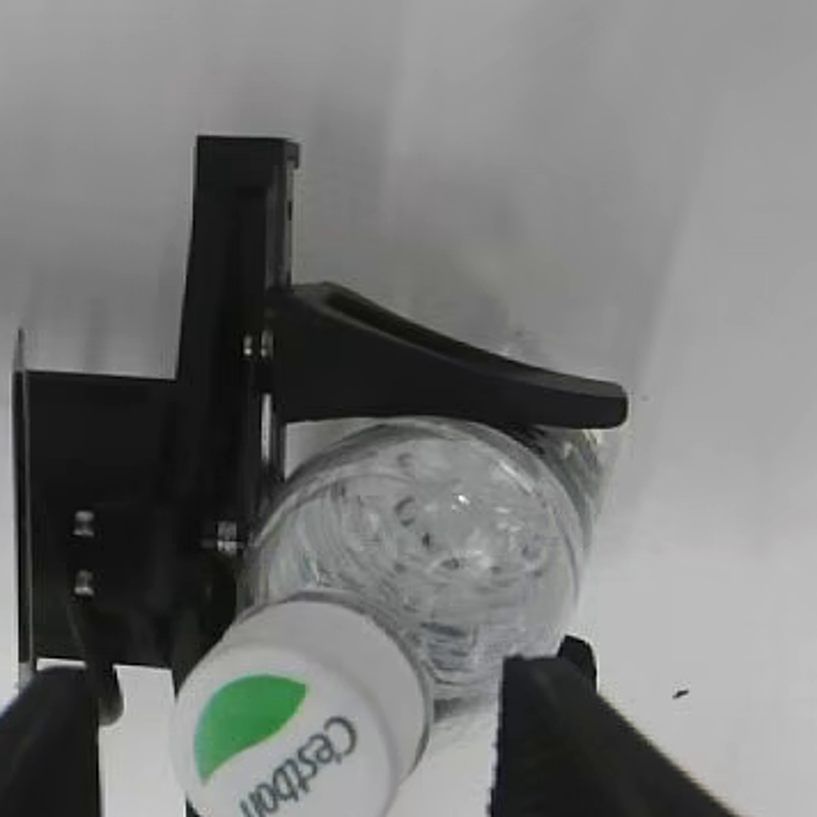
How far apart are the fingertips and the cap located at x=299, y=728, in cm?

1.9

